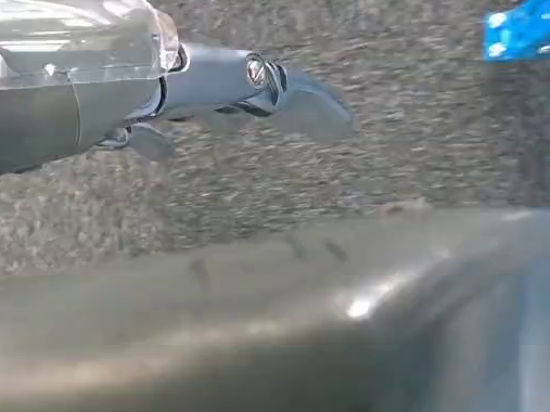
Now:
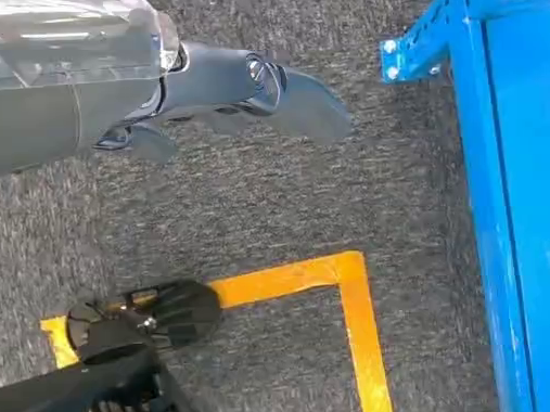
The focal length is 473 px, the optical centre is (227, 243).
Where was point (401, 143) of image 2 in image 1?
[494, 129]
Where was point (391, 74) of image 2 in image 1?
[493, 51]
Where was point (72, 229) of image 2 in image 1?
[136, 193]
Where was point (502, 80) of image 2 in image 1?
out of view
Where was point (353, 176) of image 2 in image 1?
[435, 161]
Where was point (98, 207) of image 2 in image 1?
[164, 173]
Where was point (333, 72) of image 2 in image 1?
[425, 47]
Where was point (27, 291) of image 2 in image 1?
[88, 252]
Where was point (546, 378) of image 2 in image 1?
out of view
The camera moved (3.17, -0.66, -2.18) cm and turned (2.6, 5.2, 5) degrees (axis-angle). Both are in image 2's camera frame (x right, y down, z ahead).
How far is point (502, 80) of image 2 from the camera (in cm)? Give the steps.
Match in image 1: out of view, so can't triangulate
Depth ≈ 43.0 cm
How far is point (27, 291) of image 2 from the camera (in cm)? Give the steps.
Match in image 1: (88, 252)
Lens distortion: small
Corrected for the turn = (88, 252) rotated by (-2.6, -5.2, -5) degrees = (42, 289)
Shift in x = 42 − 27 = 15 px
Pixels from centre = 42 − 227 = -185 px
Depth = (focal length × move right − pixels from centre × move ahead) ÷ shift = (473 × 3.17 − (-185) × (-2.18)) ÷ 15 = (1499.41 − 403.3) ÷ 15 = 1096.11 ÷ 15 = 73.1 cm
